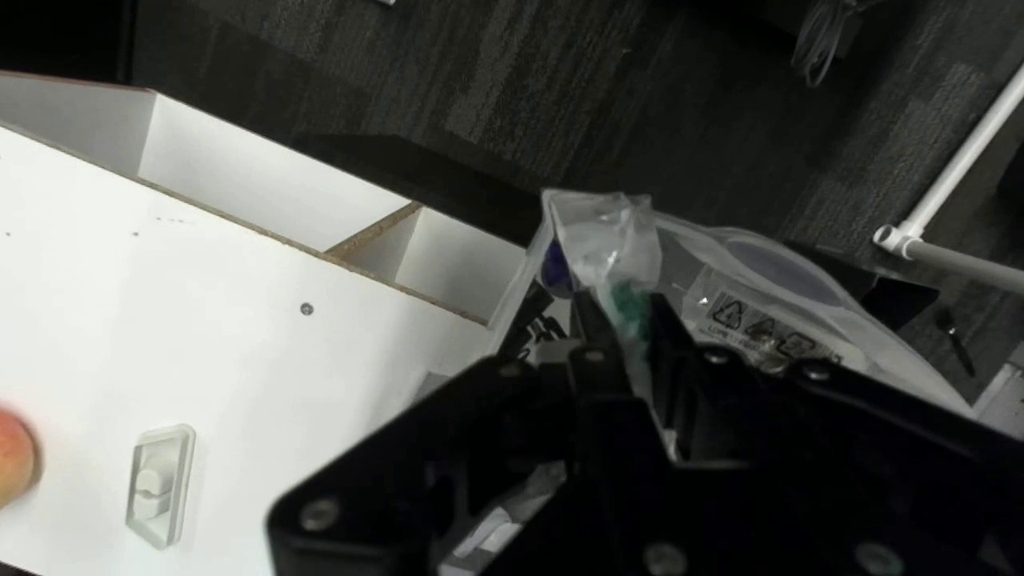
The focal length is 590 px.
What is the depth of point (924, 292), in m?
0.847
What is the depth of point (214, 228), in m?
0.342
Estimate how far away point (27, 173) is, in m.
0.336
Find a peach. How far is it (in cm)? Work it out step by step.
Pixel: (16, 441)
Opposite edges: (17, 418), (17, 497)
Apparent size = 497 - 418 = 79 px
Actual size: about 4.8 cm
Distance from the camera = focal length * actual size / apparent size = 590 * 4.8 / 79 = 35.8 cm
